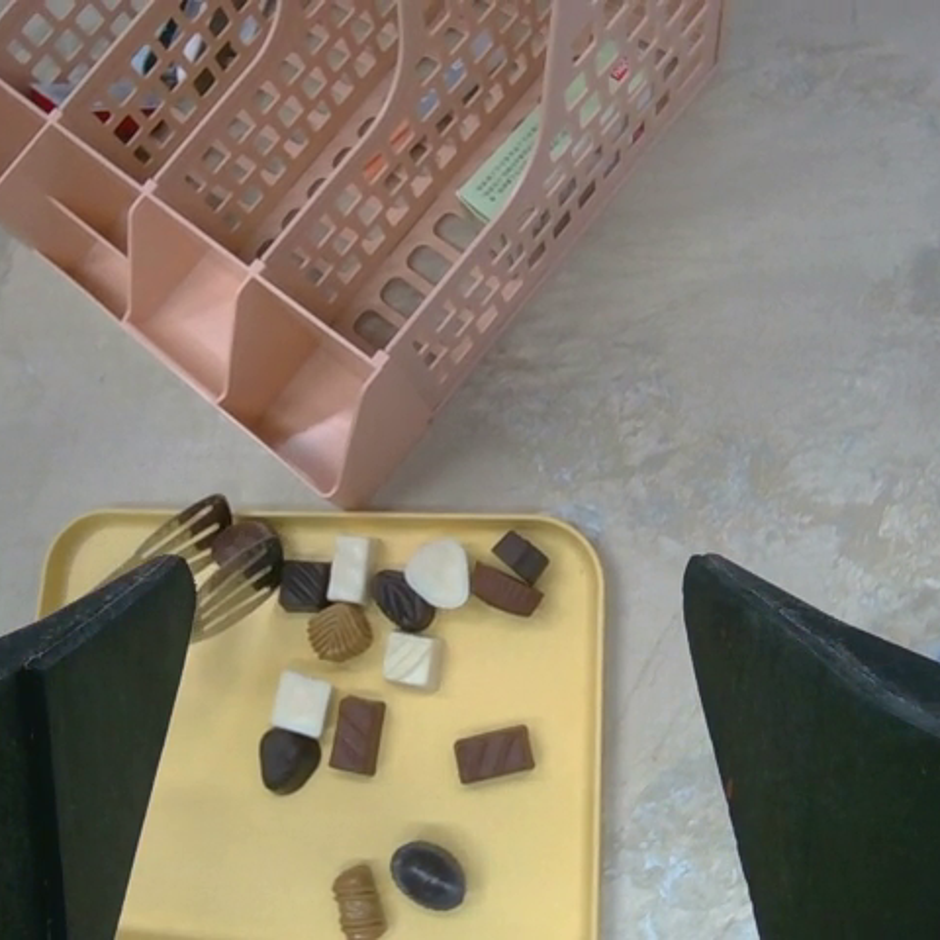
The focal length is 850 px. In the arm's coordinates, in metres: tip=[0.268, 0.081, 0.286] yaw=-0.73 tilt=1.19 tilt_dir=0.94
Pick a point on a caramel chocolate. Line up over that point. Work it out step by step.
Caramel chocolate: at (506, 592)
Spot straight below the gripper: (574, 669)
Error right in the picture: about -0.029 m
Error up in the picture: about 0.035 m
Picture right, in the arm's axes = (cos(yaw), sin(yaw)) = (cos(-0.73), sin(-0.73)) = (0.745, -0.667)
Picture up, in the arm's axes = (-sin(yaw), cos(yaw)) = (0.667, 0.745)
Move = error right * picture right + error up * picture up = -0.029 * (0.745, -0.667) + 0.035 * (0.667, 0.745) = (0.002, 0.045) m
New position = tip + move = (0.268, 0.081) + (0.002, 0.045) = (0.270, 0.126) m
Distance to move = sqrt(0.002^2 + 0.045^2) = 0.045 m
Lined up to begin with (within 0.02 m)? 0.045 >= 0.02, so no
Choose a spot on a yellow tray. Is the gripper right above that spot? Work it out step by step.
Yellow tray: at (247, 850)
Spot straight below the gripper: (574, 669)
Error right in the picture: about -0.165 m
Error up in the picture: about -0.085 m
Picture right, in the arm's axes = (cos(yaw), sin(yaw)) = (cos(-0.73), sin(-0.73)) = (0.745, -0.667)
Picture up, in the arm's axes = (-sin(yaw), cos(yaw)) = (0.667, 0.745)
Move = error right * picture right + error up * picture up = -0.165 * (0.745, -0.667) + (-0.085) * (0.667, 0.745) = (-0.180, 0.047) m
New position = tip + move = (0.268, 0.081) + (-0.180, 0.047) = (0.088, 0.128) m
Distance to move = sqrt((-0.180)^2 + 0.047^2) = 0.186 m
Lined up (within 0.02 m)? 0.186 >= 0.02, so no
